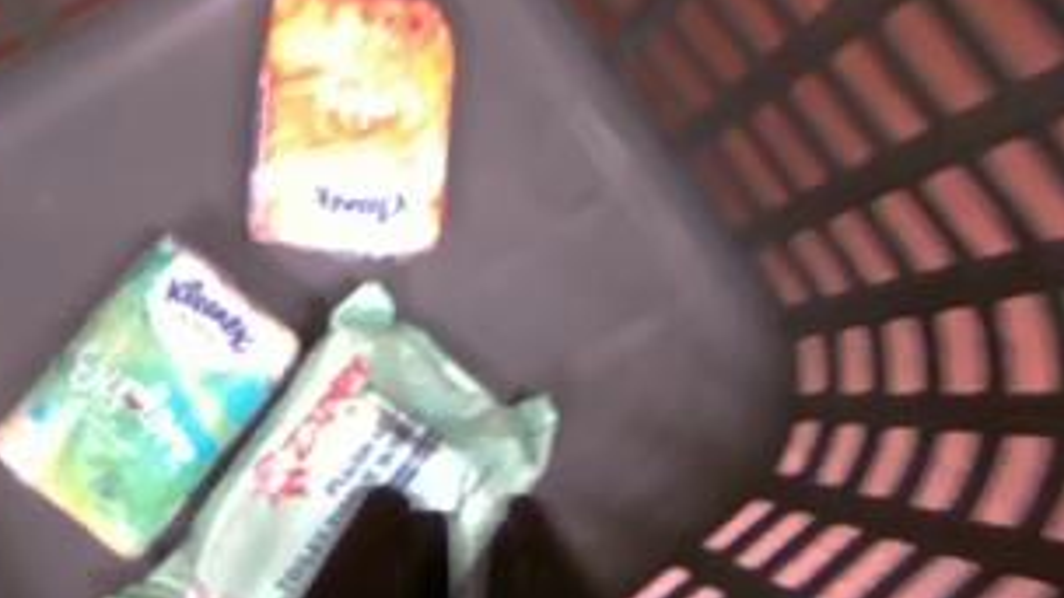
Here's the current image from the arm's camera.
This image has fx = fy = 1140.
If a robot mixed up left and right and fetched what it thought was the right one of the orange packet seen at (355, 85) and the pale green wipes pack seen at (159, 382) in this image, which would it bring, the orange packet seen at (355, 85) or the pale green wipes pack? The pale green wipes pack.
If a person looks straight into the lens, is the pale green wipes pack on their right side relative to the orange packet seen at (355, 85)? Yes.
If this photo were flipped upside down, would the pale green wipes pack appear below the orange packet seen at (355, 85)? No.
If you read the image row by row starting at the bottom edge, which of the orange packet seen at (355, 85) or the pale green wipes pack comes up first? The pale green wipes pack.
